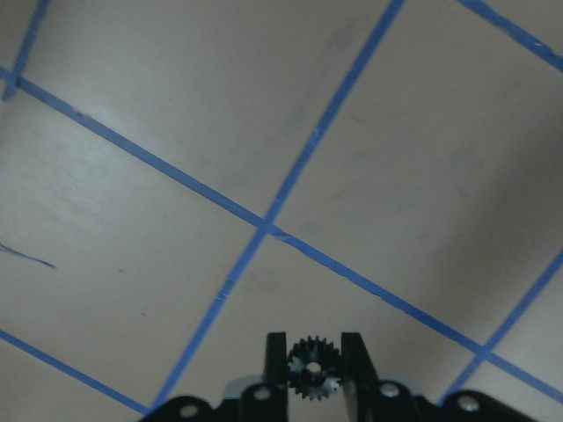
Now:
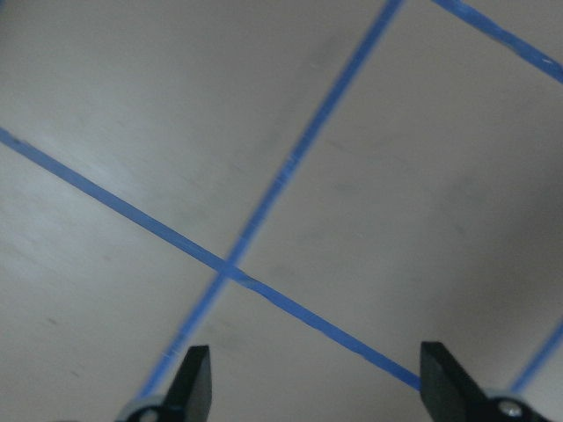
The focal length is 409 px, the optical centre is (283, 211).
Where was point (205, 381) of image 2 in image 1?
on the gripper
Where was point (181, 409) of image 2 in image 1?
on the gripper
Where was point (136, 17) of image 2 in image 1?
[236, 59]
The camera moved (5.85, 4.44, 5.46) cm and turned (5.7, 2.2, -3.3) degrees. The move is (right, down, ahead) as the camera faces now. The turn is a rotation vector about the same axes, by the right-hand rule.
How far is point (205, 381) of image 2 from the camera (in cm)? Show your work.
Match in image 1: it moves with the camera, so can't triangulate
Estimated depth ≈ 13.8 cm
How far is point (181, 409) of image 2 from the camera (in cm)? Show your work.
Match in image 1: it moves with the camera, so can't triangulate
Estimated depth ≈ 11.0 cm
